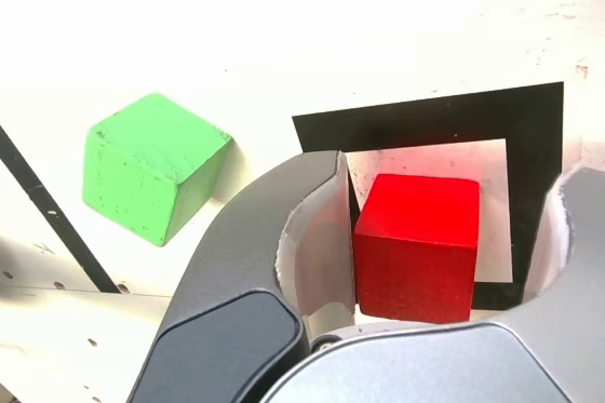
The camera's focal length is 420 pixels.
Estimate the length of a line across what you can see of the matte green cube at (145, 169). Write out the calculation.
Actual span ≈ 5.5 cm
Opposite edges: (115, 221), (183, 108)
Span in pixels = √((183 − 115)² + (221 − 108)²) = 132 px
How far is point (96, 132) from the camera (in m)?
0.15
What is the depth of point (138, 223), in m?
0.17
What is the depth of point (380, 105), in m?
0.16
